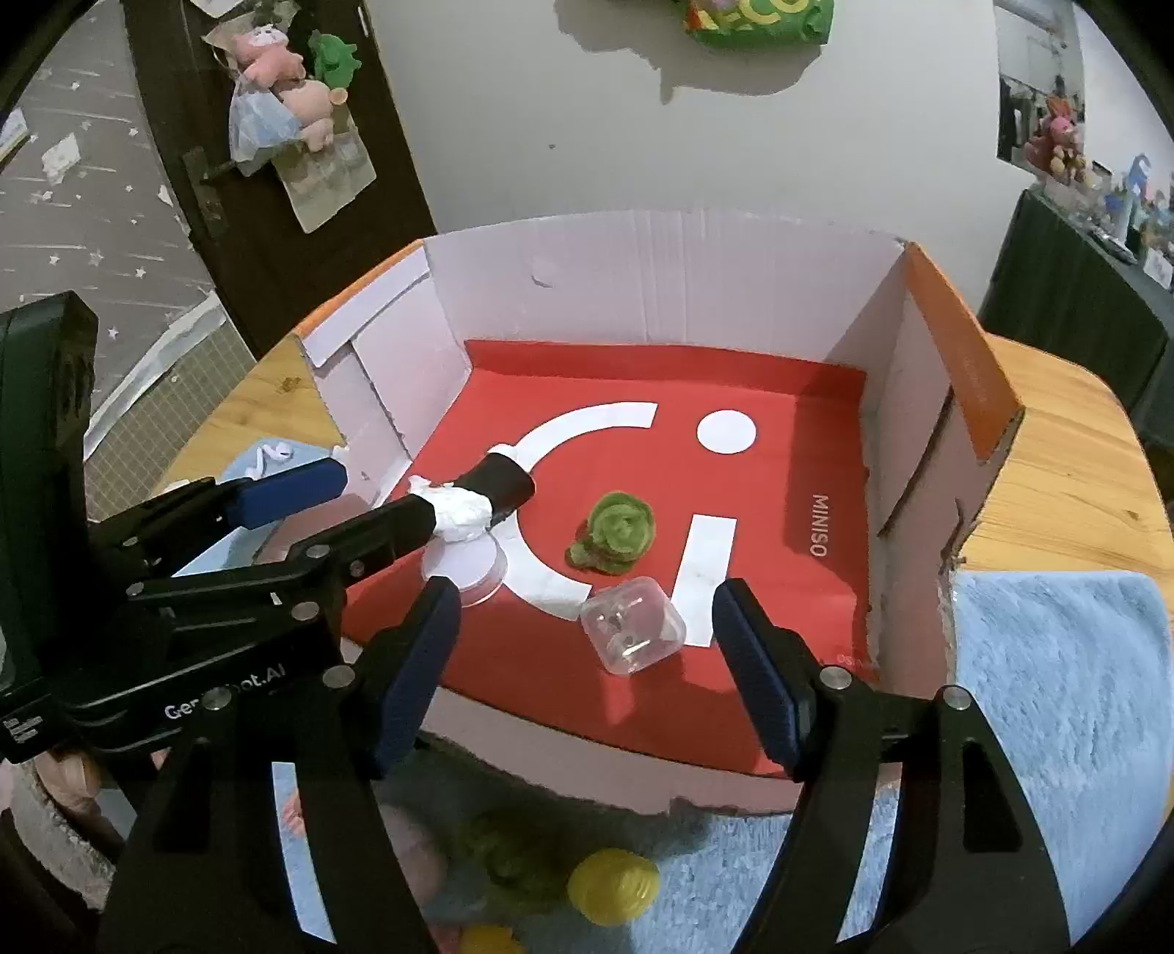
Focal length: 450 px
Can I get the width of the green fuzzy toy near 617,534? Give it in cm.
2.6 cm or so.

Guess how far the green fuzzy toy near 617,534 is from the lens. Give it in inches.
6.9 in from the camera.

